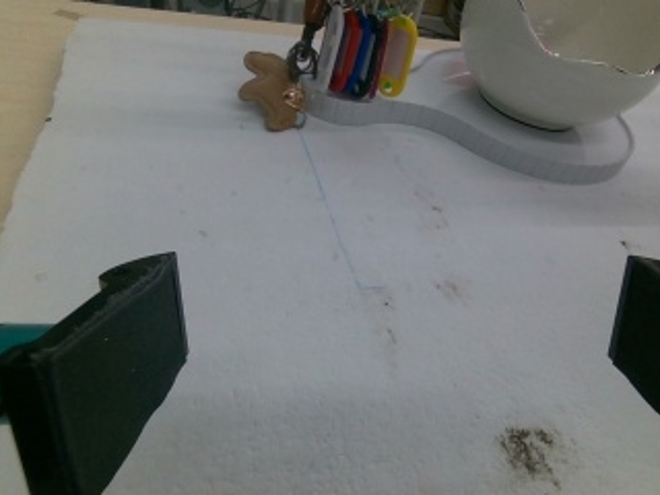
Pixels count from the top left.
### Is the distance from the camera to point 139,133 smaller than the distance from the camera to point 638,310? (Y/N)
N

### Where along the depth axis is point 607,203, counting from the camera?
Approximately 0.28m.

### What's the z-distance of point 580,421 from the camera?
That's 0.17m.

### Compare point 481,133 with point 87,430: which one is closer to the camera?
point 87,430

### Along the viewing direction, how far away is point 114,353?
Point 114,353 sits about 0.07m away.

